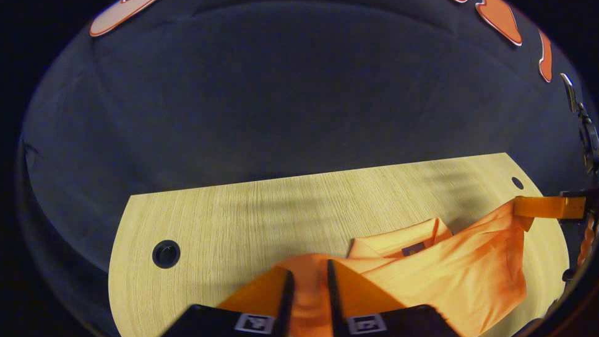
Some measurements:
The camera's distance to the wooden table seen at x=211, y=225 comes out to two hundred eighty-four millimetres.
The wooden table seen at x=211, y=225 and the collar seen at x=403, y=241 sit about two hundred ninety-four millimetres from each other.
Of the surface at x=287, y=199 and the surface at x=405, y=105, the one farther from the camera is the surface at x=287, y=199.
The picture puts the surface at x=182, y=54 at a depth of one hundred sixty-seven millimetres.
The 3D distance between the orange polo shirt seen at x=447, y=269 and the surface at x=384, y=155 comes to two hundred fifty-one millimetres.
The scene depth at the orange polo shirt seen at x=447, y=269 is one hundred eighty-three millimetres.
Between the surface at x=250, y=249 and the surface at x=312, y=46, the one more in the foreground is the surface at x=312, y=46.
